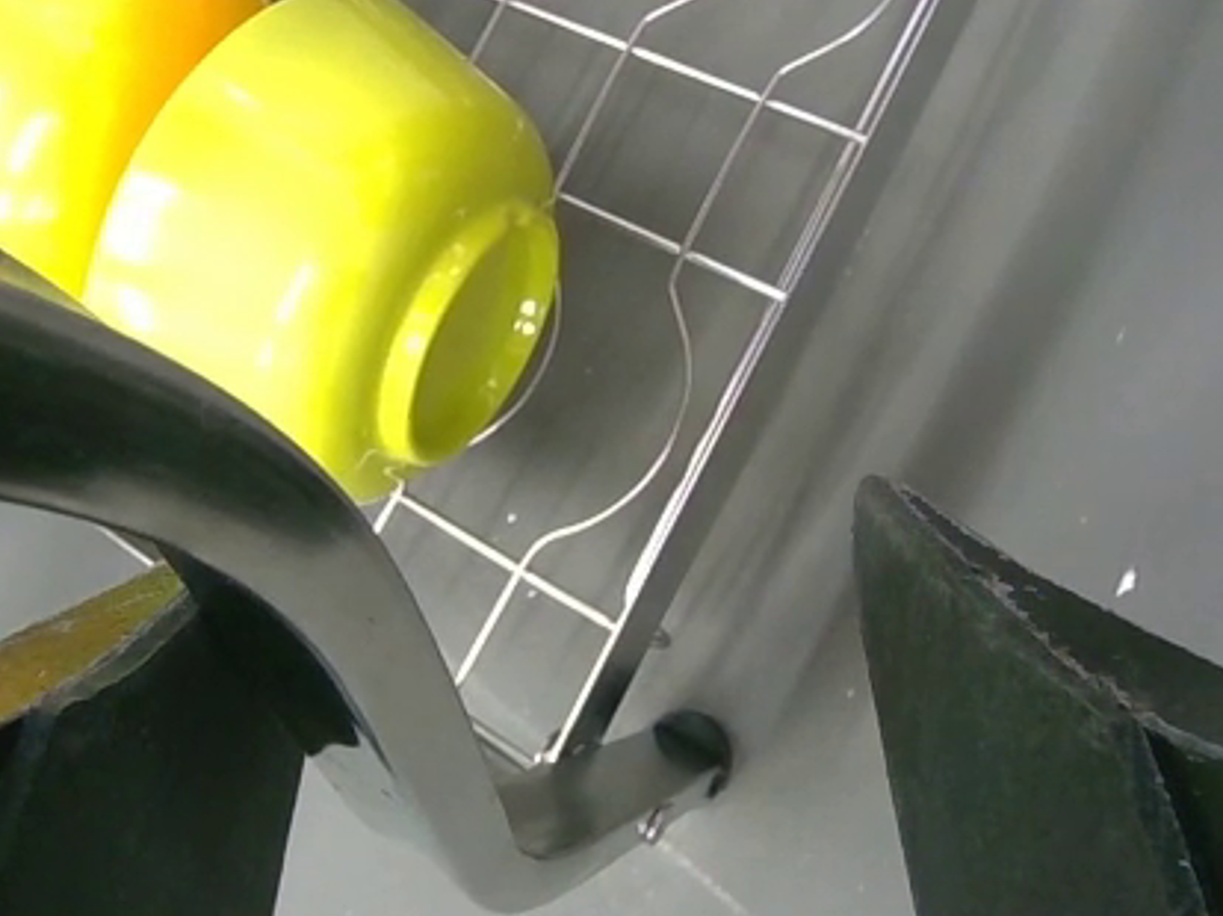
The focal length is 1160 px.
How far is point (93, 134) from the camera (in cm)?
21.9
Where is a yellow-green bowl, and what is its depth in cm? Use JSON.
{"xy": [326, 234], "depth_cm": 19.2}
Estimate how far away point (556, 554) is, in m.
0.312
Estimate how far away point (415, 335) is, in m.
0.205
